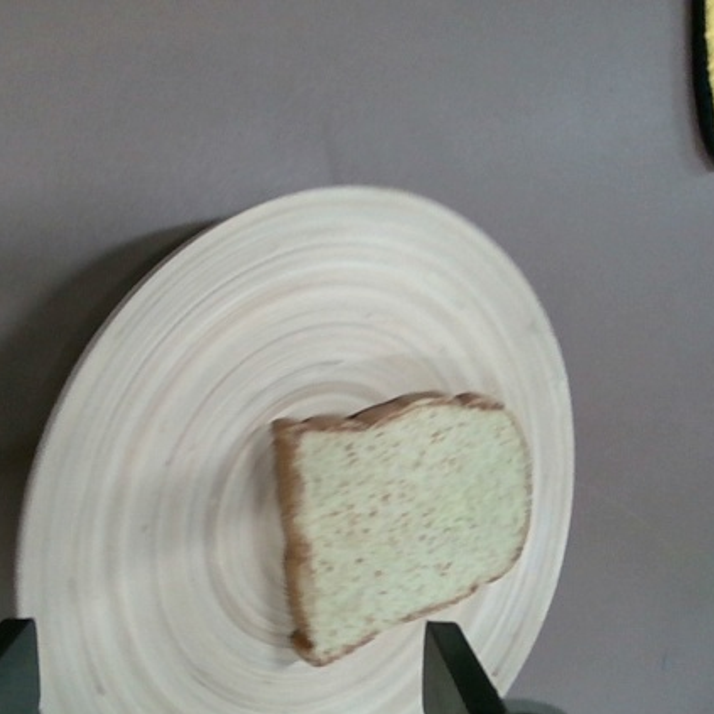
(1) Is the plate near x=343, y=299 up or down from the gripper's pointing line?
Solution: Up
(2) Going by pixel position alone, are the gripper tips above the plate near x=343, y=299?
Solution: No
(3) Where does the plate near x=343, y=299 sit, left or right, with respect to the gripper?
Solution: Right
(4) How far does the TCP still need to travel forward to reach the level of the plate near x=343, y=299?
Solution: ~0.139 m
